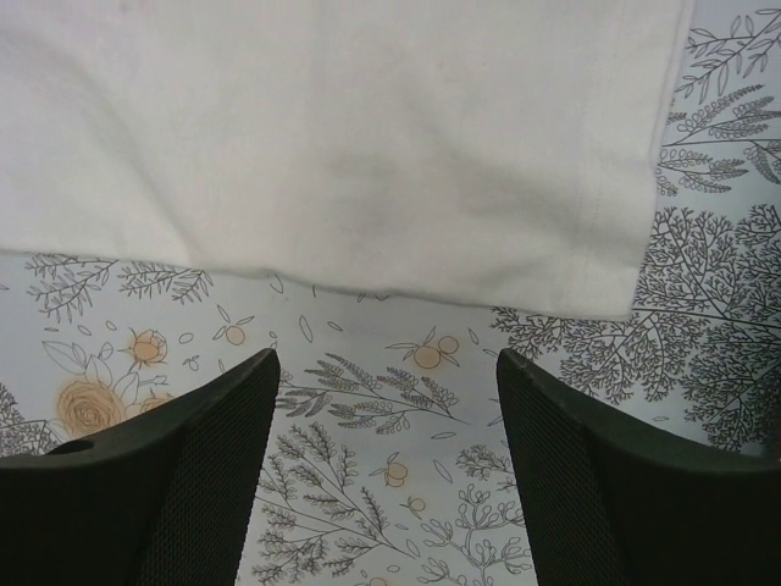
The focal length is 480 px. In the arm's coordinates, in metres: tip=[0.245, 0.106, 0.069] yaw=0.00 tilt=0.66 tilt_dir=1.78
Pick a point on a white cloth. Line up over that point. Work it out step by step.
White cloth: at (441, 149)
Spot straight below the gripper: (410, 311)
Offset right in the image ≈ 0.011 m
Offset up in the image ≈ 0.066 m
Image right, in the arm's axes = (cos(yaw), sin(yaw)) = (cos(0.00), sin(0.00)) = (1.000, 0.000)
Image up, in the arm's axes = (-sin(yaw), cos(yaw)) = (0.000, 1.000)
Move = offset right · image right + offset up · image up = 0.011 · (1.000, 0.000) + 0.066 · (0.000, 1.000) = (0.011, 0.066) m
New position = tip + move = (0.245, 0.106) + (0.011, 0.066) = (0.256, 0.172) m
Length of the move = √(0.011² + 0.066²) = 0.067 m
Already lined up (within 0.02 m)? 0.067 ≥ 0.02, so no
